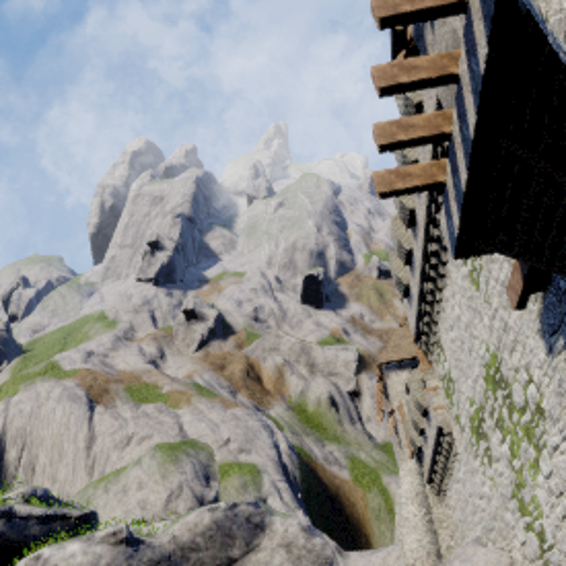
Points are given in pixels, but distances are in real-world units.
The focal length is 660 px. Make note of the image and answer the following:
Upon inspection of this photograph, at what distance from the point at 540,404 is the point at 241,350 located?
55604 millimetres

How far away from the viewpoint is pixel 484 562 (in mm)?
26283

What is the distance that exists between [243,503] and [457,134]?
23.9 meters

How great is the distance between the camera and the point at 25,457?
52.5m

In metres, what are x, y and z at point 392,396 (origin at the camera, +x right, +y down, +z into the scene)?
(6.67, 6.60, 44.30)

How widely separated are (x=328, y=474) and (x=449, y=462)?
2429 cm

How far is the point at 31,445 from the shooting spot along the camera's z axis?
52959 mm

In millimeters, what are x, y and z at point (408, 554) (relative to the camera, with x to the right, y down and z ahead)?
(6431, 13822, 38959)

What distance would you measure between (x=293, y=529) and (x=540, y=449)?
52.1 ft

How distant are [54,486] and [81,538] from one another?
1029 inches

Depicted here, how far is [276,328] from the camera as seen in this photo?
269ft

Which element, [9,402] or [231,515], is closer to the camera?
[231,515]

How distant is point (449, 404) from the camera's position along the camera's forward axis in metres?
31.6

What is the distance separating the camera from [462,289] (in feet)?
79.8

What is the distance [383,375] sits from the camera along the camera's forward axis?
47.6 metres

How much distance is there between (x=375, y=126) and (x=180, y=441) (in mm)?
39353

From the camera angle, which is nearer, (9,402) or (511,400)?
(511,400)

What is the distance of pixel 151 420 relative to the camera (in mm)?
53916

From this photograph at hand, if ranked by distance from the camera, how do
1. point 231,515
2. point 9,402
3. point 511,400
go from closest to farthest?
point 511,400 → point 231,515 → point 9,402

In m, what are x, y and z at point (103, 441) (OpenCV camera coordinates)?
(-13.64, 11.30, 51.60)

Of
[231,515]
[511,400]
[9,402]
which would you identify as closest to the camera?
[511,400]

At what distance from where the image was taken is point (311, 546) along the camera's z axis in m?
32.7
